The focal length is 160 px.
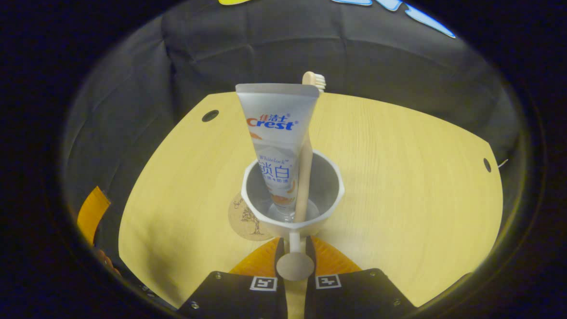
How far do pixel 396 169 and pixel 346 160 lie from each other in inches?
4.14

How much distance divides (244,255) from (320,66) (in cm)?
52.7

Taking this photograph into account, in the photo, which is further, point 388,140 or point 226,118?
point 226,118

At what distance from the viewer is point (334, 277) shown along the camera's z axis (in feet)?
0.183

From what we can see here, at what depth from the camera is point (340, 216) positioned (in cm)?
20.9

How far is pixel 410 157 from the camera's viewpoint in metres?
0.246

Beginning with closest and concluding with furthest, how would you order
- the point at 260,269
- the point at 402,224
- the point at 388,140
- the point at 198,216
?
the point at 260,269
the point at 402,224
the point at 198,216
the point at 388,140

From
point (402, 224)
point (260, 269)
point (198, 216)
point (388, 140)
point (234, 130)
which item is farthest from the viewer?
point (234, 130)

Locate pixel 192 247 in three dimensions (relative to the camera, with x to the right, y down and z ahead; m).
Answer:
(-0.170, 0.177, 0.200)

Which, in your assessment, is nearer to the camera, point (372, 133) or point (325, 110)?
point (372, 133)

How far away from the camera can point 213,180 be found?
0.284 m

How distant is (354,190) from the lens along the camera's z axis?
23.2cm

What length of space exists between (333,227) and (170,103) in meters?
0.853

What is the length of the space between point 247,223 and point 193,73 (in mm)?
674

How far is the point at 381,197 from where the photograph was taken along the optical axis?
0.701 ft

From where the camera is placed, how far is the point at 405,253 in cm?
14.0

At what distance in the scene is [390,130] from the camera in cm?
30.0

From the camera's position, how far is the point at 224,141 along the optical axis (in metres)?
0.349

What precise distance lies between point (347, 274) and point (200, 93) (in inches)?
30.15

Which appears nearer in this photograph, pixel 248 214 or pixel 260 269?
pixel 260 269

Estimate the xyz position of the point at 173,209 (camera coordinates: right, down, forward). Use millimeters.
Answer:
(-239, 117, 252)

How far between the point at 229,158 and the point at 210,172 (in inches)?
2.01

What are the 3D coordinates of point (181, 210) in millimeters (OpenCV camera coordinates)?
(-210, 113, 250)
